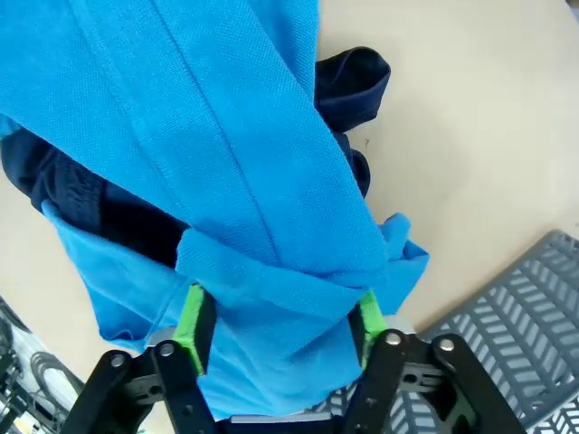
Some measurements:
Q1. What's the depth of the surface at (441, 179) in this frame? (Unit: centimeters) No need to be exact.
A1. It's about 20 centimeters away.

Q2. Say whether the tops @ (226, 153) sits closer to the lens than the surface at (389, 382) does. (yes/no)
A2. no

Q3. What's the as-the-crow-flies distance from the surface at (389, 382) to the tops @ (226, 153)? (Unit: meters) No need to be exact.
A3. About 0.08 meters.

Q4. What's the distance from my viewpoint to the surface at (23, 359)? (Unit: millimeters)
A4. About 515 millimeters.

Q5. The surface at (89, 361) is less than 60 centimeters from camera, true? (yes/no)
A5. yes

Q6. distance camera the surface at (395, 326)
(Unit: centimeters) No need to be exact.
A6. 10 centimeters or so.

